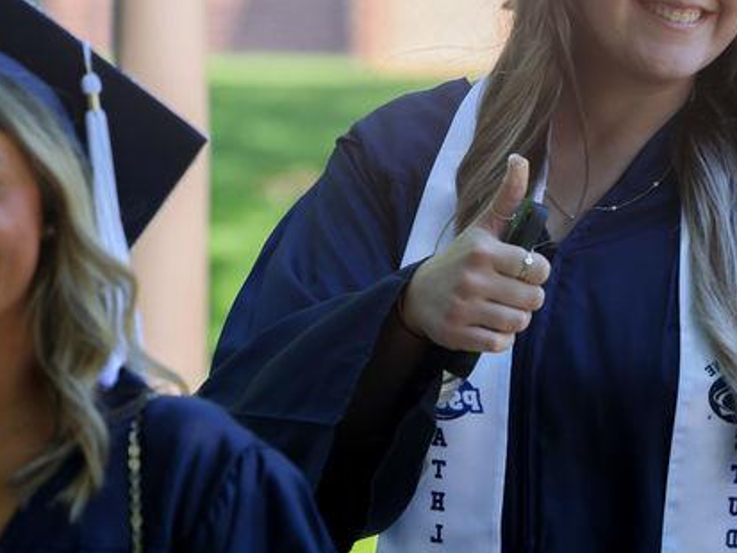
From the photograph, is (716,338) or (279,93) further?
(279,93)

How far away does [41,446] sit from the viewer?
537cm

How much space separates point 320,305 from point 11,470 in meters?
1.49

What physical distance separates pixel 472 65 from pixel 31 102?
27.1m

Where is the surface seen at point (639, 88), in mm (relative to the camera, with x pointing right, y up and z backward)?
(406, 282, -7156)

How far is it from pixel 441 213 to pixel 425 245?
0.07 meters

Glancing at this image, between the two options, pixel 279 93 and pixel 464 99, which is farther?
pixel 279 93

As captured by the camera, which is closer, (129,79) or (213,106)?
(129,79)

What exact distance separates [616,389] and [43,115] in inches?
59.3

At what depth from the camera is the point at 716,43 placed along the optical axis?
6.86 m

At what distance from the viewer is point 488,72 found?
24.6 feet

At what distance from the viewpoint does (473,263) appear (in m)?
6.23

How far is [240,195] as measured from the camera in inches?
919

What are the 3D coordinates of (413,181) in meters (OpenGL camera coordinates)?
(0.07, 0.14, -7.21)

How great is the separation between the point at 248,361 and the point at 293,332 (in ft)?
0.41

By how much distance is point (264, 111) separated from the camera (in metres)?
28.6

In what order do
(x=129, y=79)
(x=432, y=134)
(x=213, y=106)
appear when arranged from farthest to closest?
(x=213, y=106) → (x=432, y=134) → (x=129, y=79)

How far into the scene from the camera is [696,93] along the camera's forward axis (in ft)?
23.6

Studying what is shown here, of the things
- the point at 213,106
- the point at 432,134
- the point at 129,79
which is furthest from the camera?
the point at 213,106

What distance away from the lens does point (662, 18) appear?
6858 millimetres

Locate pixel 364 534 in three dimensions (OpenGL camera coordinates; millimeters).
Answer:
(-5, -374, -6949)

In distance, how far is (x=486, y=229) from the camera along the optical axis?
6369mm

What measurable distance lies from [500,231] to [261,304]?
84 centimetres
